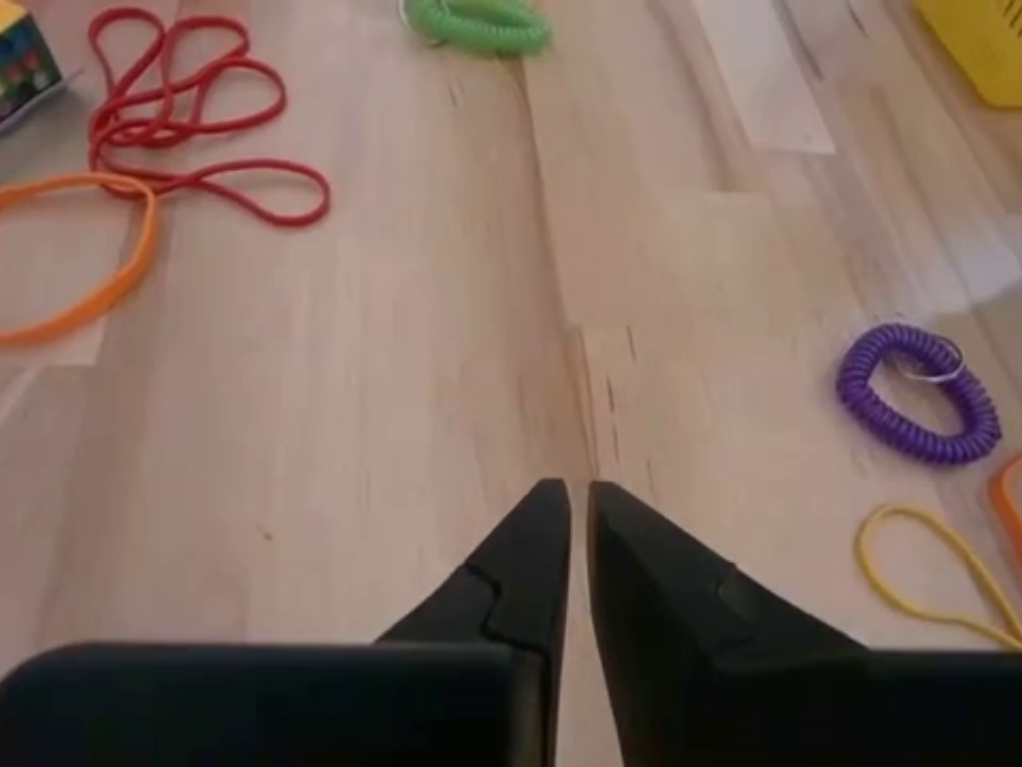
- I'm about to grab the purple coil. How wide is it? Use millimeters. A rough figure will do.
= 52
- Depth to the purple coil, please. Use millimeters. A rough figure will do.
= 235
